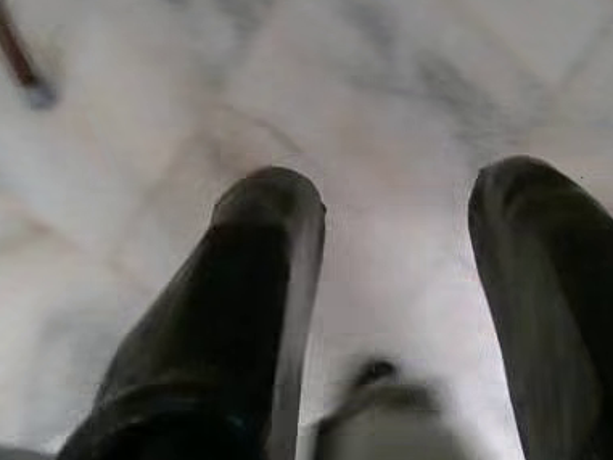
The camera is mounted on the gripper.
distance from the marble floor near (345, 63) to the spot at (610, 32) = 26.7 cm
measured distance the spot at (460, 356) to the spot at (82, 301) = 39.3 cm
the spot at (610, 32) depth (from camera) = 62.1 cm
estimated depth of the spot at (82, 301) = 69.5 cm
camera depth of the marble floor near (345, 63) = 66.3 cm
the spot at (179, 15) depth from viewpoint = 69.4 cm
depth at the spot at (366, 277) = 65.6 cm
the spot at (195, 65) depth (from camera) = 68.7 cm
